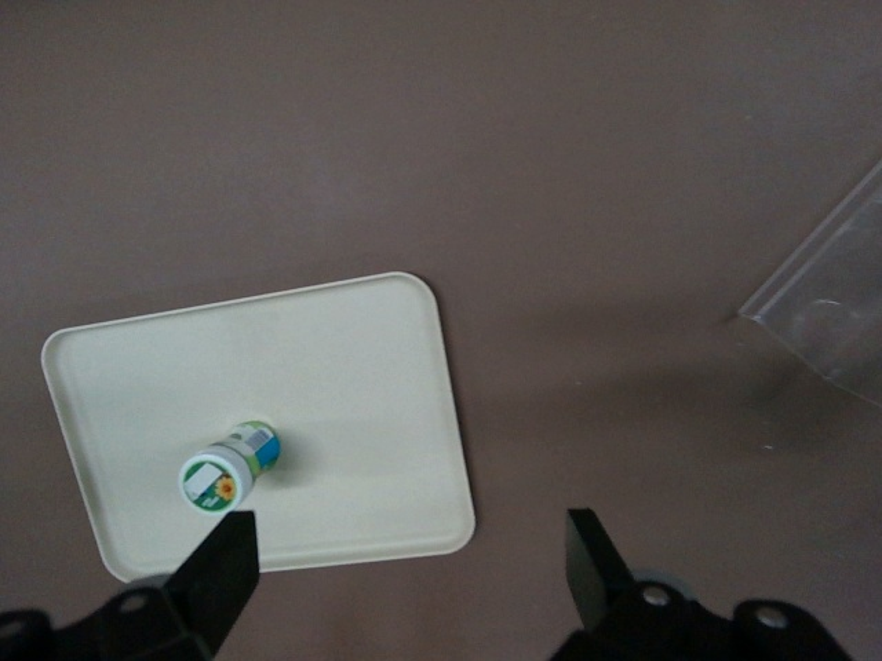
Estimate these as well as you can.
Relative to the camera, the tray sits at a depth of 487 millimetres.
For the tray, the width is 273 millimetres.
